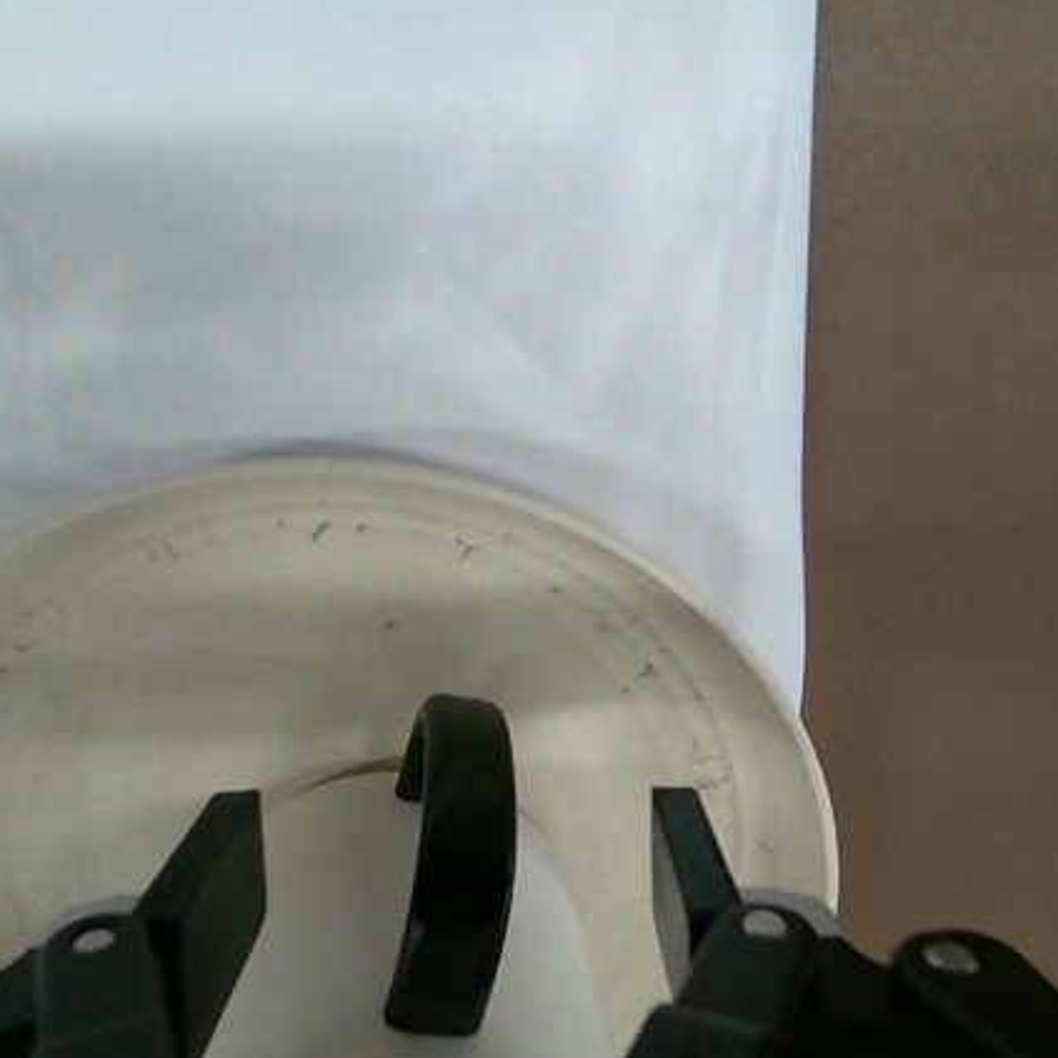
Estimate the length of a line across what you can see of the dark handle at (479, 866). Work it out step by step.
Actual span: about 1.6 cm
Endpoints: (417, 863), (514, 869)
Span in pixels = sqrt((514 - 417)^2 + (869 - 863)^2) = 97 px
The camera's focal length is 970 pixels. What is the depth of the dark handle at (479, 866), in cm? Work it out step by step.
Distance from the camera = focal length * actual span / span in pixels = 970 * 1.6 / 97 = 16.0 cm
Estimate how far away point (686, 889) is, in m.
0.123
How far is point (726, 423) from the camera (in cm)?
21.4
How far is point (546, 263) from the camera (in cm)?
20.0
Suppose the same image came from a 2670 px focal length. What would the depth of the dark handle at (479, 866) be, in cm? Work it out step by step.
Distance from the camera = focal length * actual span / span in pixels = 2670 * 1.6 / 97 = 44.0 cm
